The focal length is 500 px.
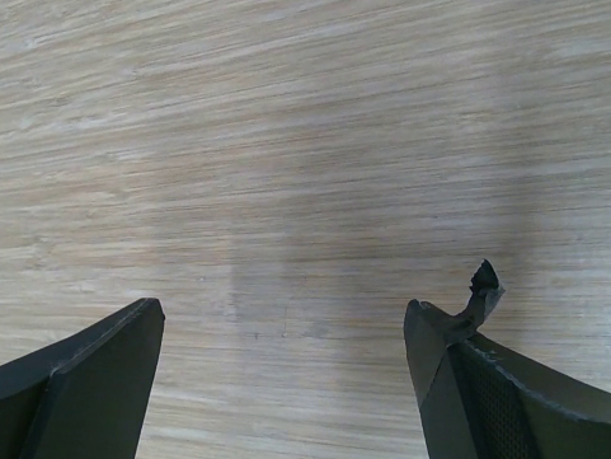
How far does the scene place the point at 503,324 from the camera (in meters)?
0.16

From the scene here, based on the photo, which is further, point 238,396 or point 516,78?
point 238,396

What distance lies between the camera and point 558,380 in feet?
0.29

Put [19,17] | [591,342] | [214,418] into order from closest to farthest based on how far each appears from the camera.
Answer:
[591,342], [214,418], [19,17]

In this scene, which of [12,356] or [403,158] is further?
[12,356]

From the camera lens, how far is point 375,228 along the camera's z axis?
17.1 centimetres

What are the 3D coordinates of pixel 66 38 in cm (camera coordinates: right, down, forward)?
(-10.5, -8.4, 21.9)

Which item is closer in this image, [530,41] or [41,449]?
[41,449]

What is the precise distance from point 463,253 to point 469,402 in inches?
2.71

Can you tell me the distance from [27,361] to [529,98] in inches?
5.93

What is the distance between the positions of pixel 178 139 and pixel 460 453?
0.498 feet

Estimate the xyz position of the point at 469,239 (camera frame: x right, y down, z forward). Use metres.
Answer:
(0.052, 0.003, 0.161)

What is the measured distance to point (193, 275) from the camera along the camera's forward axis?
0.650 ft

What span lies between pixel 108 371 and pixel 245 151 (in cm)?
10.4

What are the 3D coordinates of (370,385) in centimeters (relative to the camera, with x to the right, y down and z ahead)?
(2.3, 5.5, 17.3)

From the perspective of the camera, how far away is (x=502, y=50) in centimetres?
15.6

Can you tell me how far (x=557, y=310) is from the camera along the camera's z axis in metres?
0.15

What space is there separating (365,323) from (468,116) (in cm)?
7.6

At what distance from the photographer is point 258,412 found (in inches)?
7.43

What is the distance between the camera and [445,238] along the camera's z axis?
6.42 inches

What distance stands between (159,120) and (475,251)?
13.2 cm

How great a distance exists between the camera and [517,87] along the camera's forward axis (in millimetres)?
155

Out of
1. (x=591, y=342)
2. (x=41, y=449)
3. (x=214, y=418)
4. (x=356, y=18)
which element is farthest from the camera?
(x=214, y=418)
